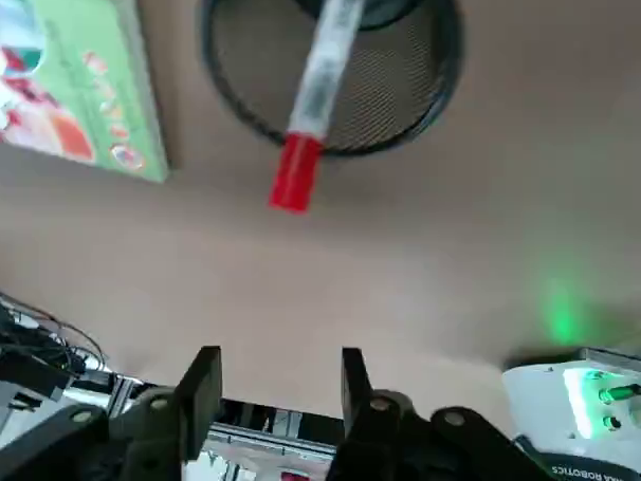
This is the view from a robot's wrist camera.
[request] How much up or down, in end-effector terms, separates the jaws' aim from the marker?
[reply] Up: 11.5 cm.
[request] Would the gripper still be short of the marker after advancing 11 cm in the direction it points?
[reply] No.
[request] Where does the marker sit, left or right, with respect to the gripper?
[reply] Right.
